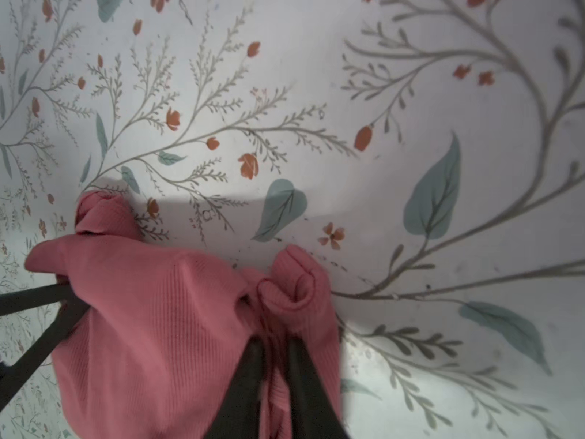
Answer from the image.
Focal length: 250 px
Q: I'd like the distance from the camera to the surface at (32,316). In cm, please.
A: Its depth is about 27.5 centimeters.
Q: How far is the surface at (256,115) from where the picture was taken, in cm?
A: Approximately 11.1 centimeters.
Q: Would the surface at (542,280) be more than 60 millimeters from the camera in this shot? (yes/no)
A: yes
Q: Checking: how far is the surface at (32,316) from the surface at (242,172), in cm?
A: Roughly 35.2 centimeters in a straight line.
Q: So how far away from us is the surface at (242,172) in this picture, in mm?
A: Maybe 119 millimeters.
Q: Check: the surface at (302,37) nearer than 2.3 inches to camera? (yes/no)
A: no
